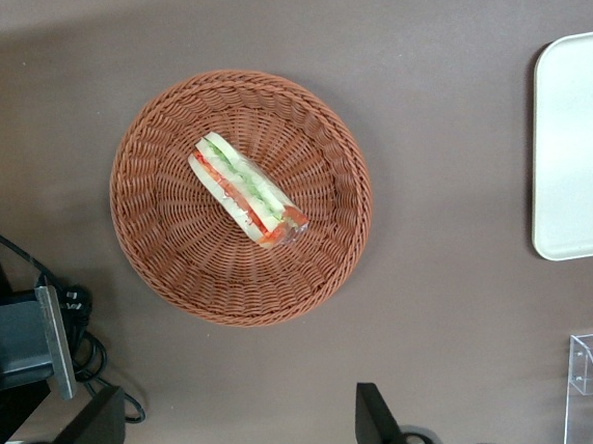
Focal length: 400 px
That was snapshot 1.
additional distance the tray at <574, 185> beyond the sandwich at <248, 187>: 0.096 m.
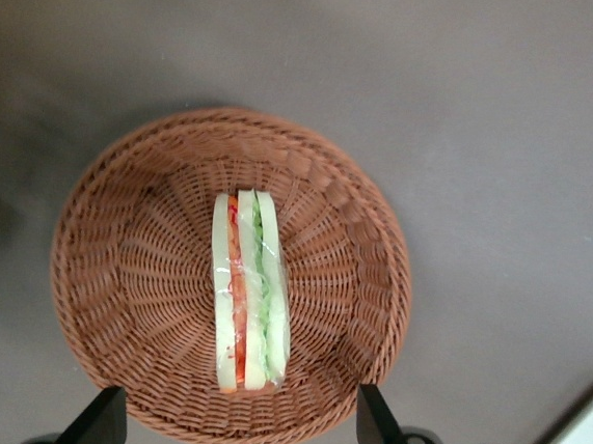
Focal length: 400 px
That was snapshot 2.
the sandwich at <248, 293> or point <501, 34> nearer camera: The sandwich at <248, 293>.
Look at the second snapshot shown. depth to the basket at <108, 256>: 0.352 m.
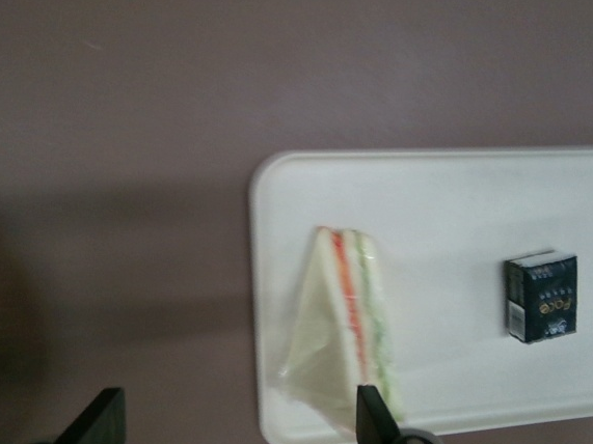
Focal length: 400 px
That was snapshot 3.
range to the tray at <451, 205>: 0.349 m.
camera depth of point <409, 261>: 0.352 m.
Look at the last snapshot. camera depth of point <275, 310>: 0.341 m.
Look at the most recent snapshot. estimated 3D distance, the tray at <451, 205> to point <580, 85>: 0.151 m.
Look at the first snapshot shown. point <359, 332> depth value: 0.545 m.
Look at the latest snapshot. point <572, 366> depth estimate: 0.397 m.
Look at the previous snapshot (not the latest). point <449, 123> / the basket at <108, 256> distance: 0.314 m.
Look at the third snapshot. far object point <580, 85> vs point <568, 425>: Point <568, 425>.
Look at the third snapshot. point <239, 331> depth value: 0.340 m.
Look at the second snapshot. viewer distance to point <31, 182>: 0.357 m.
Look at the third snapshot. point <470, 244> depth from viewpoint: 0.358 m.
